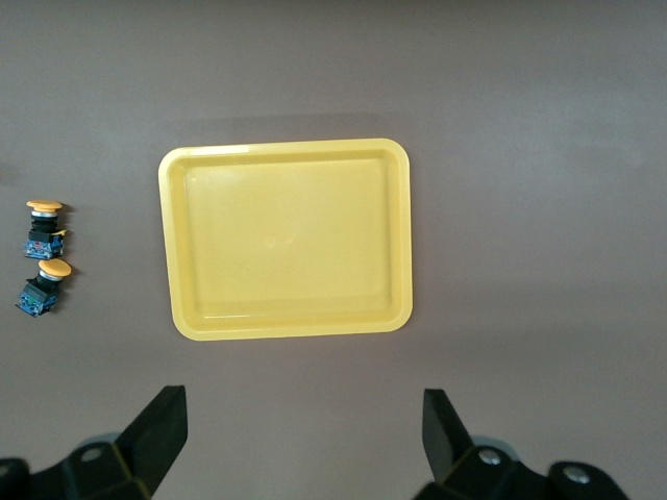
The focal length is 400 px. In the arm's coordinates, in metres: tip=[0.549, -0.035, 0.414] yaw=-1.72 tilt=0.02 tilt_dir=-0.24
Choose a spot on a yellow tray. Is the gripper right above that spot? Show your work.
Yellow tray: at (288, 233)
Where the gripper would land: (325, 263)
Error right in the picture ≈ -0.052 m
Error up in the picture ≈ 0.044 m
Picture right, in the arm's axes = (cos(yaw), sin(yaw)) = (cos(-1.72), sin(-1.72)) = (-0.149, -0.989)
Picture up, in the arm's axes = (-sin(yaw), cos(yaw)) = (0.989, -0.149)
Move = error right × picture right + error up × picture up = -0.052 × (-0.149, -0.989) + 0.044 × (0.989, -0.149) = (0.051, 0.045) m
Goal = tip + move = (0.549, -0.035) + (0.051, 0.045) = (0.600, 0.010) m
Distance to move = √(0.051² + 0.045²) = 0.068 m
Lined up (within 0.02 m)? 0.068 ≥ 0.02, so no
